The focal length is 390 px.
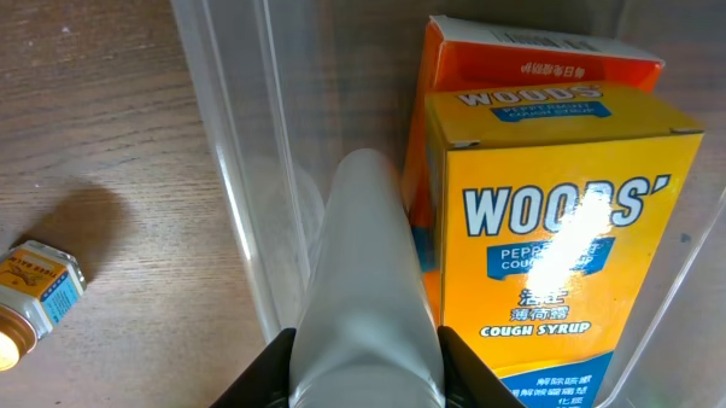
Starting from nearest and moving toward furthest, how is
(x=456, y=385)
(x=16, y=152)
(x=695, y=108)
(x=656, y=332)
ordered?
1. (x=456, y=385)
2. (x=695, y=108)
3. (x=16, y=152)
4. (x=656, y=332)

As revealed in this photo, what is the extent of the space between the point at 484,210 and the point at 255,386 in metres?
0.061

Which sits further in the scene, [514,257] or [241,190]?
[241,190]

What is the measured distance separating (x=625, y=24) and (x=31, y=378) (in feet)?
1.332

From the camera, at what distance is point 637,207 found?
90 mm

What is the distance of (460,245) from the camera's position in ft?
0.319

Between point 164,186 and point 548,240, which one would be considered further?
point 164,186

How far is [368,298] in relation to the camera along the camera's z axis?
8.1 cm

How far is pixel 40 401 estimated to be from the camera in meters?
0.293

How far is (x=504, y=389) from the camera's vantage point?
0.064m

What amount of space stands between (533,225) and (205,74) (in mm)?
138

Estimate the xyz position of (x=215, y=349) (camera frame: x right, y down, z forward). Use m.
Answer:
(-0.097, 0.095, 0.256)

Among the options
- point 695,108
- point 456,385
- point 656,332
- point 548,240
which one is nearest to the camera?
point 456,385

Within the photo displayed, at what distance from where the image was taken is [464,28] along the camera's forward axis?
5.00 inches

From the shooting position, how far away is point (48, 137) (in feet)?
0.585

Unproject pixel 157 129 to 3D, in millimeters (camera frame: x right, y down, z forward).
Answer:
(-91, -33, 175)

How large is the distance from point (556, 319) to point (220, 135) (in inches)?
5.92

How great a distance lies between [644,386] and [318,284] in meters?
0.296

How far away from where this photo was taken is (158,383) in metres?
0.278

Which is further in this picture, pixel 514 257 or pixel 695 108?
pixel 695 108

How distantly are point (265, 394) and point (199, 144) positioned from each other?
5.52 inches

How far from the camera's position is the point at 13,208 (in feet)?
0.654

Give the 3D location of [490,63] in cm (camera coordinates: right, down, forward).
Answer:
(3.7, -4.1, 11.3)
